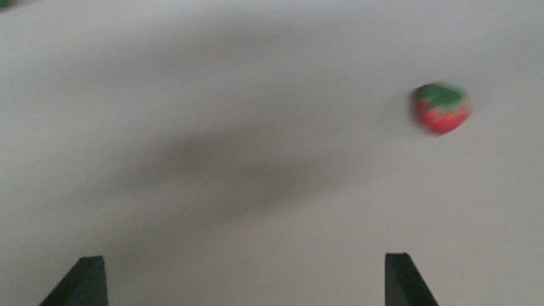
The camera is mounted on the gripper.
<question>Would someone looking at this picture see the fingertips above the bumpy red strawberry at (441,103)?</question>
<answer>no</answer>
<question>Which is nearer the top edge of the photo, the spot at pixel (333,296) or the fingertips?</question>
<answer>the fingertips</answer>
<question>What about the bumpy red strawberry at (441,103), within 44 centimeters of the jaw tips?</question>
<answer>yes</answer>
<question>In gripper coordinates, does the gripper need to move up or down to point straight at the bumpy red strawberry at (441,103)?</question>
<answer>up</answer>
